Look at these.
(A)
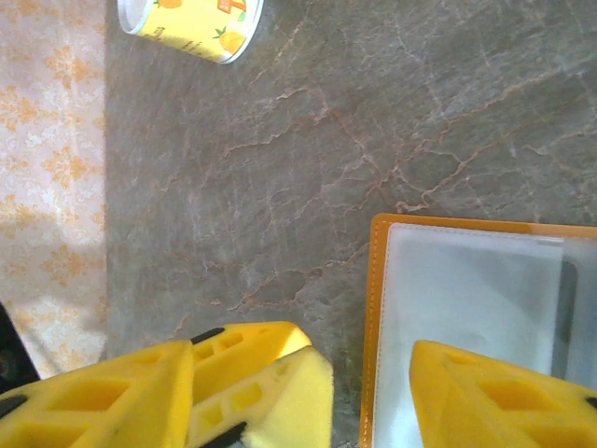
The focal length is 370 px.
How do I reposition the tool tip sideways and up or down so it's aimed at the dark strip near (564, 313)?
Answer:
The offset is 2.8 inches right and 0.2 inches up.
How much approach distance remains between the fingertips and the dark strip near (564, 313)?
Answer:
Approx. 0.4 inches.
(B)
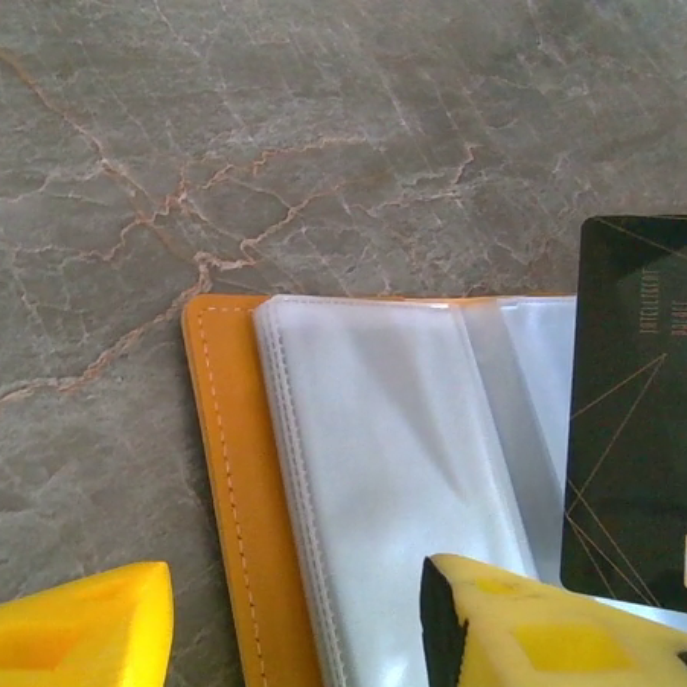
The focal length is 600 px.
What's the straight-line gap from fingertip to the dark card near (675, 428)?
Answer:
Around 3.5 inches to the dark card near (675, 428).
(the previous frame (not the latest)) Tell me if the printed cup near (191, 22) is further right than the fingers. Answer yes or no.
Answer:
no
